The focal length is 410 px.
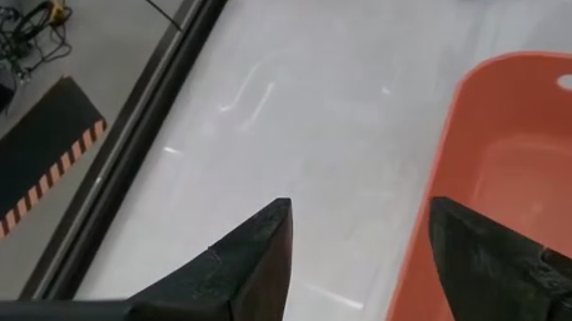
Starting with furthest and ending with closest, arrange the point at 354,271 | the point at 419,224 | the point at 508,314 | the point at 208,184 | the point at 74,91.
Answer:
the point at 74,91, the point at 208,184, the point at 354,271, the point at 419,224, the point at 508,314

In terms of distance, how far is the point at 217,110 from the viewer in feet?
1.251

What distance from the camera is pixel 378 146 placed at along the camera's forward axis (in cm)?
30.1

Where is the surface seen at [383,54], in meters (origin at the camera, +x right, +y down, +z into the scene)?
(0.081, -0.089, 0.329)

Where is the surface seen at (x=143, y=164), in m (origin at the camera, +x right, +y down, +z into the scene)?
(-0.132, 0.003, 0.393)

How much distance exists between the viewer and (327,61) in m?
0.351

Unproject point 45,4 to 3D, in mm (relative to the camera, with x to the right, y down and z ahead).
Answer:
(-1248, -819, 2209)

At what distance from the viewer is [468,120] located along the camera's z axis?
22.1 centimetres

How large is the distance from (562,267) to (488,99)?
0.592 feet

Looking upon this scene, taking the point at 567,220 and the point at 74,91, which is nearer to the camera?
the point at 567,220

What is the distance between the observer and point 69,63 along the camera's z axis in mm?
1977

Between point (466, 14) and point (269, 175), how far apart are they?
0.206 meters

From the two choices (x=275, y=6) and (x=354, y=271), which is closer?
(x=354, y=271)

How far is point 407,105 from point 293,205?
116 mm

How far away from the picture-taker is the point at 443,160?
0.669ft

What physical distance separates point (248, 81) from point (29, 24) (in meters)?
2.318

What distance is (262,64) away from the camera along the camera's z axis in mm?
381

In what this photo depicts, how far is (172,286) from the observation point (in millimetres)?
63

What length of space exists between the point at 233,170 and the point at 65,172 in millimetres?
1584

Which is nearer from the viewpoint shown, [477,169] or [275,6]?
[477,169]

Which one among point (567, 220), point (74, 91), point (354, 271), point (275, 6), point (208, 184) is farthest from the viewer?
point (74, 91)

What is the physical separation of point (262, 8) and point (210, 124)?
133 millimetres

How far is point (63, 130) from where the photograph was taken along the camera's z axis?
71.01 inches
